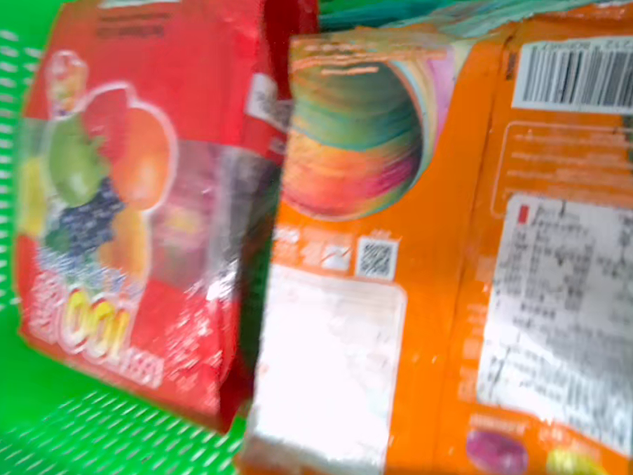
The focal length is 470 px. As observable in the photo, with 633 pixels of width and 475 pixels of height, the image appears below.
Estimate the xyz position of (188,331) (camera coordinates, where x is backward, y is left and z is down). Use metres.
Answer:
(-0.171, 0.048, 0.033)

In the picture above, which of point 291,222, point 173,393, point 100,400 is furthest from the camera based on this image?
point 100,400

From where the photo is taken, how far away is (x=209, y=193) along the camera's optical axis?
164 mm

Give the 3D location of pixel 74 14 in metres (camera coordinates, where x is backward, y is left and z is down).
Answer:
(-0.206, 0.102, -0.086)

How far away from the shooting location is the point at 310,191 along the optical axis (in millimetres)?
153

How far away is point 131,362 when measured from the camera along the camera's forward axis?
7.28 inches

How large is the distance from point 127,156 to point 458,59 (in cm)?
12.2

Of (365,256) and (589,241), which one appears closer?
(589,241)

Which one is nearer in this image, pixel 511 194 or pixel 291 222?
pixel 511 194

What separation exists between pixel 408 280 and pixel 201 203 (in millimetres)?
75

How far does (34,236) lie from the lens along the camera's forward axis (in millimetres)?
209

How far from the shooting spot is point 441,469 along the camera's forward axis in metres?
0.140

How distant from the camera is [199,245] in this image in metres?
0.167

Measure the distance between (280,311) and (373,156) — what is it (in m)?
0.057

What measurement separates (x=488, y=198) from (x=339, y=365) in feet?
0.214

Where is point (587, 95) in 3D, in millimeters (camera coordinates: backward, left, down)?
(-125, -69, -33)

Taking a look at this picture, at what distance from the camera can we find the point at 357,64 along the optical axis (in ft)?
0.497

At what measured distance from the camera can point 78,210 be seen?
195 millimetres

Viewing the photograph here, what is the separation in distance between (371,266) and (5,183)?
20.5 cm

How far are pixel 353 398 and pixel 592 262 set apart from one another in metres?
0.078

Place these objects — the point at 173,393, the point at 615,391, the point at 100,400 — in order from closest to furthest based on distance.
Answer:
the point at 615,391 < the point at 173,393 < the point at 100,400

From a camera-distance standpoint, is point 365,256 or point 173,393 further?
point 173,393

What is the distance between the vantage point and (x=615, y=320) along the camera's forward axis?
0.402ft
